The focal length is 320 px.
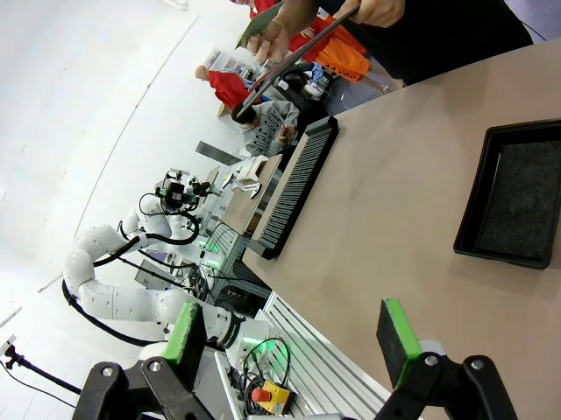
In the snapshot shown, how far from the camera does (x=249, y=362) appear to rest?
0.98 meters

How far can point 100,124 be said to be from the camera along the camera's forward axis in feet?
14.64

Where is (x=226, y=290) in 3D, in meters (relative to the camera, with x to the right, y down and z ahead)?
(-0.433, 0.575, 2.401)

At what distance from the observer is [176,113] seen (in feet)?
16.11

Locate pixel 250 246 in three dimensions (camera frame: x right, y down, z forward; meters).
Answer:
(-0.103, 0.097, 1.025)

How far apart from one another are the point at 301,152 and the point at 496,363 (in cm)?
94.2

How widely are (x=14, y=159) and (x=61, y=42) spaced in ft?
7.26

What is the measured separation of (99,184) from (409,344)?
5.45 meters

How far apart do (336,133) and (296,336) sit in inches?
25.00

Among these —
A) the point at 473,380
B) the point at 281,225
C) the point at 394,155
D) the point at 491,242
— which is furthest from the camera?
the point at 281,225

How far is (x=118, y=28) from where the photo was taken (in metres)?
4.32

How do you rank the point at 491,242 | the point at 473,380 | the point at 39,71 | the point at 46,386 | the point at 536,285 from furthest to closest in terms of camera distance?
the point at 39,71, the point at 46,386, the point at 491,242, the point at 536,285, the point at 473,380

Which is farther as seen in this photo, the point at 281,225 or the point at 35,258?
the point at 35,258

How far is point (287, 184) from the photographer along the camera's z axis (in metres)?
1.06

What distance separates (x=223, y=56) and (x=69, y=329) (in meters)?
4.88

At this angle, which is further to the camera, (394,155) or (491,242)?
(394,155)

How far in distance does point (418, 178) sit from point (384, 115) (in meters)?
0.28

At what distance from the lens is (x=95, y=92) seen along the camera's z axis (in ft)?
14.26

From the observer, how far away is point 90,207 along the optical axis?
179.46 inches

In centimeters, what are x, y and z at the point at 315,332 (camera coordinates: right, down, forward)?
(9.3, 32.5, 83.7)

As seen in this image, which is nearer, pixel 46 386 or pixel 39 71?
pixel 46 386

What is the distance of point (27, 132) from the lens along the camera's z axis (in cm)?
393.2

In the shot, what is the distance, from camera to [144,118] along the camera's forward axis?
473.2 cm
